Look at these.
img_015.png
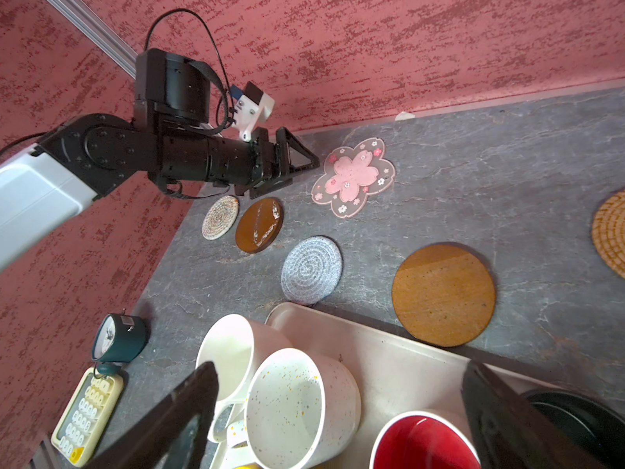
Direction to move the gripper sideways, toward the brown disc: right.
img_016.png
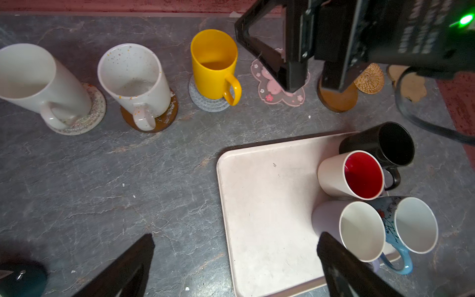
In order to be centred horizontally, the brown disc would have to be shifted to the left.
